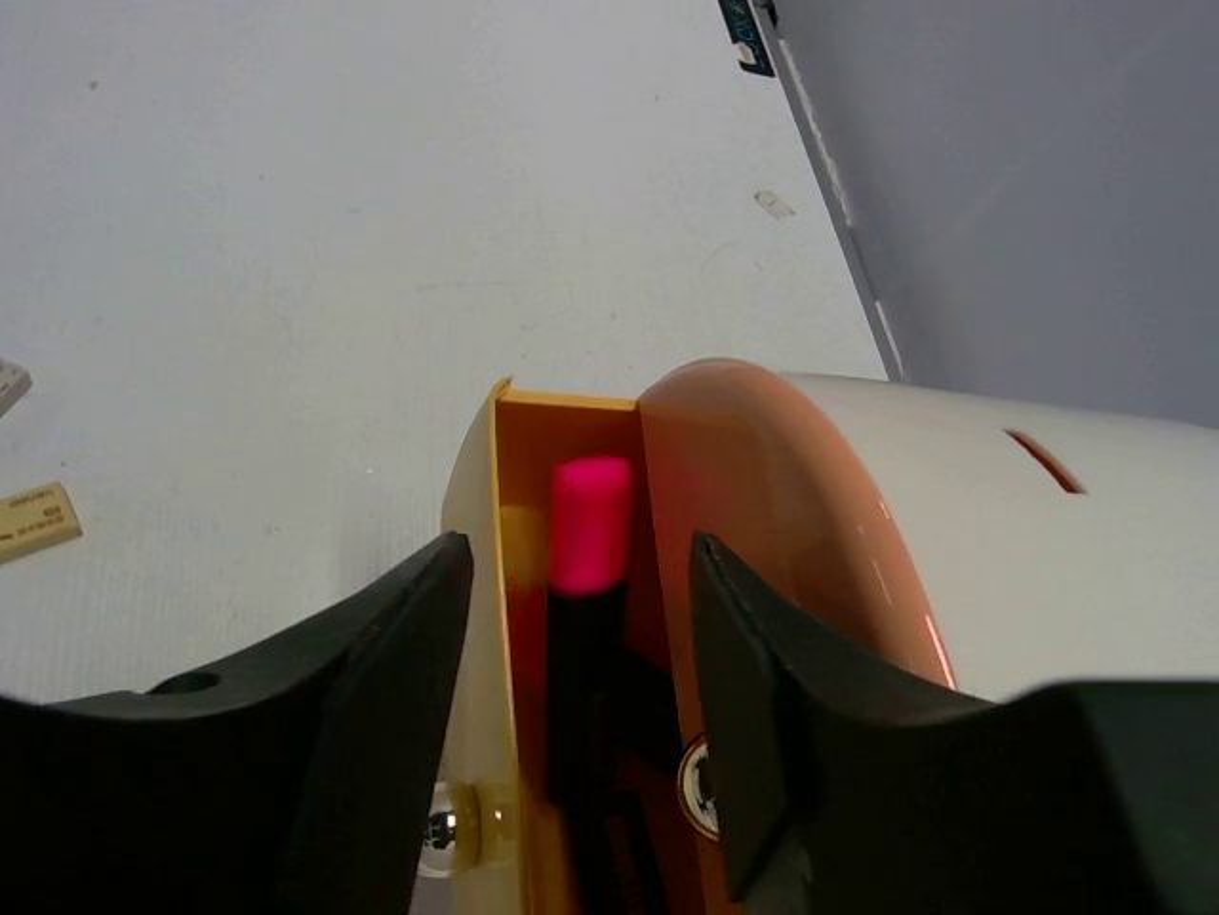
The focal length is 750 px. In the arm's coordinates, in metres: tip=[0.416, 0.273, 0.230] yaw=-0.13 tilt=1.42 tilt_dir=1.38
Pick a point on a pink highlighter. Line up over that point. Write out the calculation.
Pink highlighter: at (591, 525)
Where the gripper would land: (423, 733)
Offset right in the image ≈ 0.015 m
Offset up in the image ≈ 0.025 m
Image right, in the arm's axes = (cos(yaw), sin(yaw)) = (cos(-0.13), sin(-0.13)) = (0.992, -0.130)
Image up, in the arm's axes = (-sin(yaw), cos(yaw)) = (0.130, 0.992)
Move = offset right * image right + offset up * image up = 0.015 * (0.992, -0.130) + 0.025 * (0.130, 0.992) = (0.018, 0.023) m
Target = tip + move = (0.416, 0.273) + (0.018, 0.023) = (0.434, 0.296) m
Length of the move = sqrt(0.018^2 + 0.023^2) = 0.029 m
Already lined up (within 0.02 m)? 0.029 >= 0.02, so no
